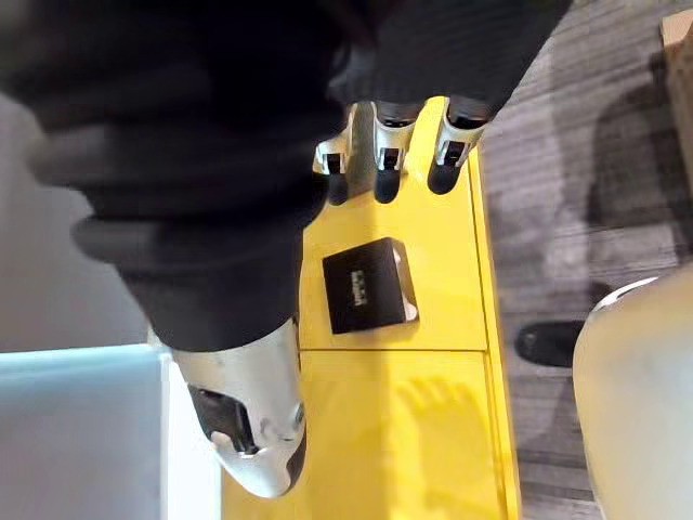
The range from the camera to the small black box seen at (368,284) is 41.7 centimetres.
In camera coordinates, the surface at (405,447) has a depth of 38.9 centimetres.
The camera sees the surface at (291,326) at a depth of 7.1 centimetres.
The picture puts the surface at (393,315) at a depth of 39.8 centimetres.
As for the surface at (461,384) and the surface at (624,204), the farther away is the surface at (624,204).
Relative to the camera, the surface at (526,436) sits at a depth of 53.7 centimetres.
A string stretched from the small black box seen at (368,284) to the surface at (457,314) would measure 11.1 centimetres.
